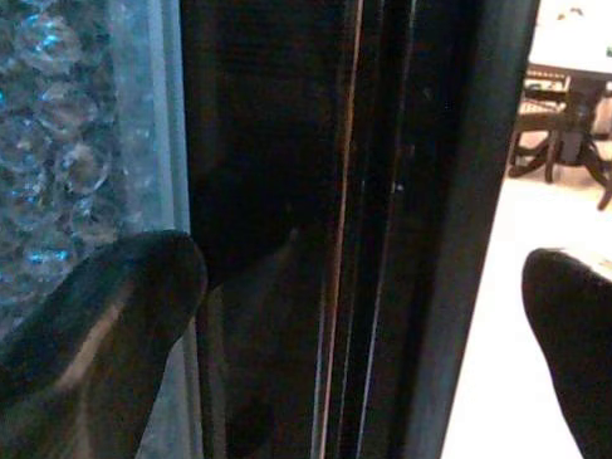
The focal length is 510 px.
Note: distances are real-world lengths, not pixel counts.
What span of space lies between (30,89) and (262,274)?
0.181 ft

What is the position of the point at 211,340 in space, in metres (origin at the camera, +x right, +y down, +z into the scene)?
(-0.022, 0.026, 0.119)

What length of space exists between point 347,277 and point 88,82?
0.064m

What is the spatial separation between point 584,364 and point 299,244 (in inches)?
2.17

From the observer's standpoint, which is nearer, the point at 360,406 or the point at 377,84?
the point at 377,84

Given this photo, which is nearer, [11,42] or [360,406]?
[11,42]

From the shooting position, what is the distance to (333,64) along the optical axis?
0.087 meters

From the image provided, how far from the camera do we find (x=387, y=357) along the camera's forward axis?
12.3 cm

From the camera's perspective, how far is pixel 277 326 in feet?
0.383

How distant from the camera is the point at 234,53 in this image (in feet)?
0.285

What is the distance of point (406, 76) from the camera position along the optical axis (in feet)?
0.293

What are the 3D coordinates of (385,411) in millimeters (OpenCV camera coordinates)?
(21, 47, 133)

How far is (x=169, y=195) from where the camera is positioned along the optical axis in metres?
0.100

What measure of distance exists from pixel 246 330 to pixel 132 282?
0.048 metres

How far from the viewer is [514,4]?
0.271 ft

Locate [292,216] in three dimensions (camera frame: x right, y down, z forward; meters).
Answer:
(-0.003, -0.003, 0.102)

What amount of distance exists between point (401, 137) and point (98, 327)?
61mm

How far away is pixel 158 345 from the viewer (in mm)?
82

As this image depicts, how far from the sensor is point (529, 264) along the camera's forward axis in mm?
99

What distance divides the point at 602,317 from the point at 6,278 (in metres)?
0.108
